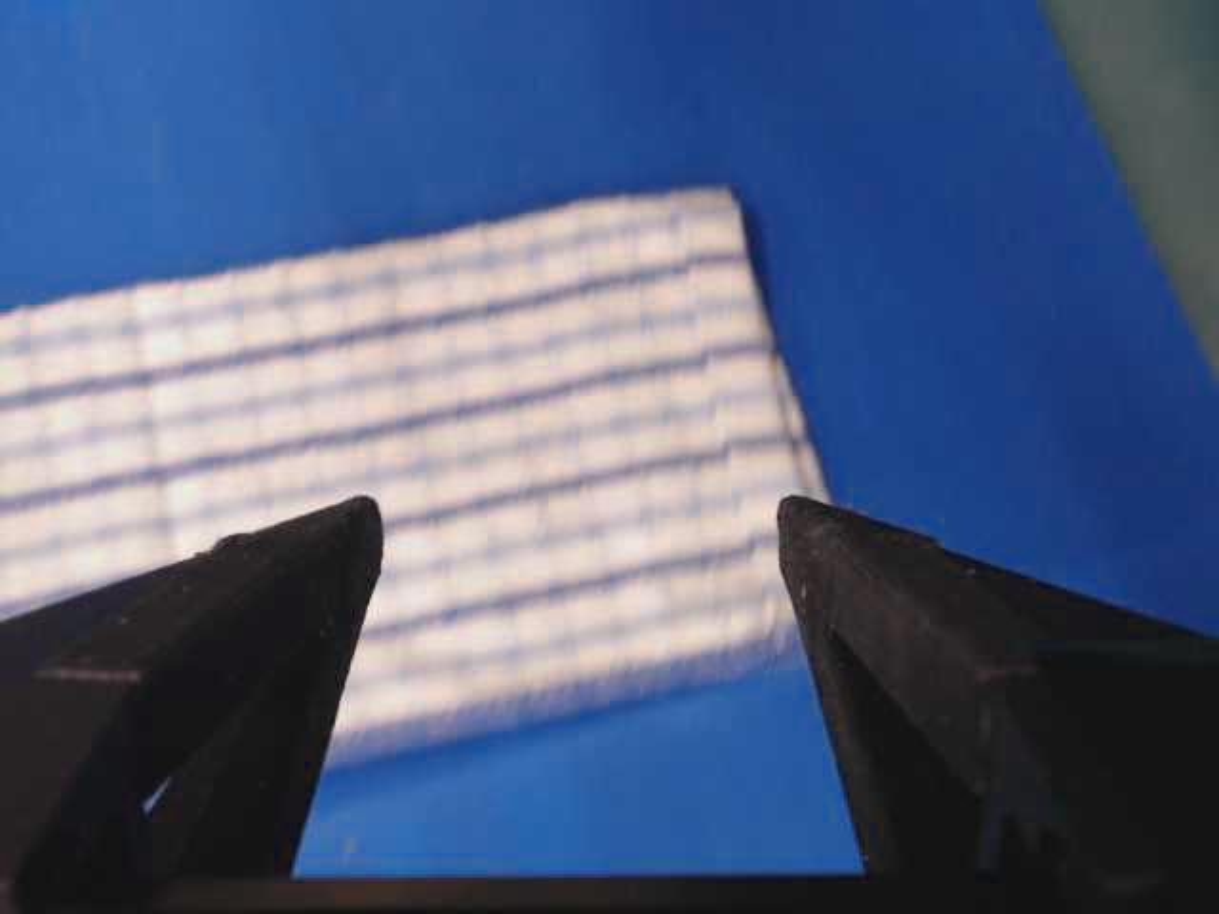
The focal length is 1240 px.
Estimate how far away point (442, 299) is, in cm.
33.6
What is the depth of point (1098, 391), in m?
0.341
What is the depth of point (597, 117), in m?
0.360
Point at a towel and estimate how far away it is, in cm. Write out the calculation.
Location: (553, 389)
Endpoints: (355, 250), (447, 738)
Span in pixels = sqrt((447 - 355)^2 + (738 - 250)^2) = 497 px
True span ≈ 13.4 cm
Depth = focal length * true span / span in pixels = 1240 * 13.4 / 497 = 33.4 cm
